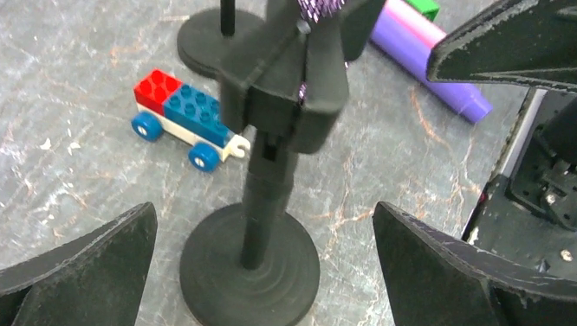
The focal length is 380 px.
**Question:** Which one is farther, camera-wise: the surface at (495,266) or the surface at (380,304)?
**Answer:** The surface at (380,304).

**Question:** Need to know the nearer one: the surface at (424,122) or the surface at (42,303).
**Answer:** The surface at (42,303).

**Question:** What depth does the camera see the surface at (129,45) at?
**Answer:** 41.7 cm.

